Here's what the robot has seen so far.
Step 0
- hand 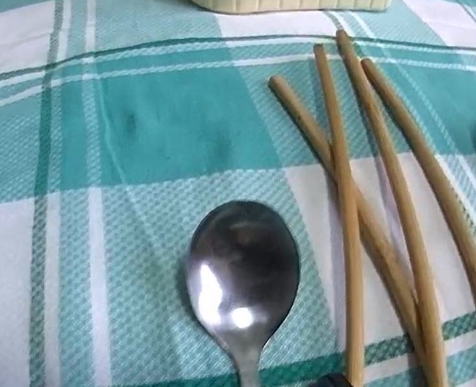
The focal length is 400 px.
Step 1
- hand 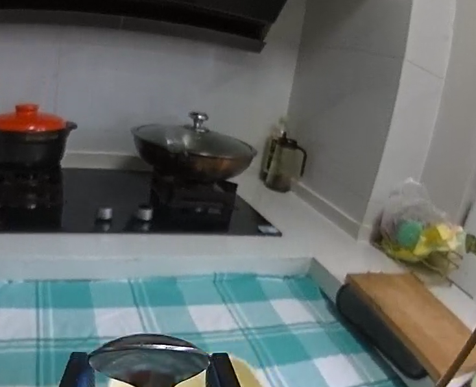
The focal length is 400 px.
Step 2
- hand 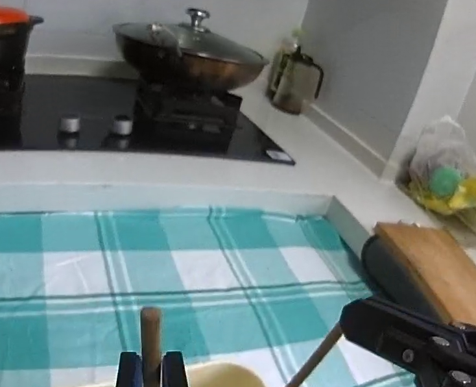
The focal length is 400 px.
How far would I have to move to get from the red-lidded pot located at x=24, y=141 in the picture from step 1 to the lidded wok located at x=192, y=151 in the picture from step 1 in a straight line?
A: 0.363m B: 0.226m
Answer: A: 0.363m
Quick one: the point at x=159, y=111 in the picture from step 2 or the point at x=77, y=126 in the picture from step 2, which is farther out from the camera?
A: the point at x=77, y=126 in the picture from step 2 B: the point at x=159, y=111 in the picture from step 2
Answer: B: the point at x=159, y=111 in the picture from step 2
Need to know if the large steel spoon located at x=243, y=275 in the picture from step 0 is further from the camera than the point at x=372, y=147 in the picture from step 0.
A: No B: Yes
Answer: A: No
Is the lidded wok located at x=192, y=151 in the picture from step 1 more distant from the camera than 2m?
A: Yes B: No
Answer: B: No
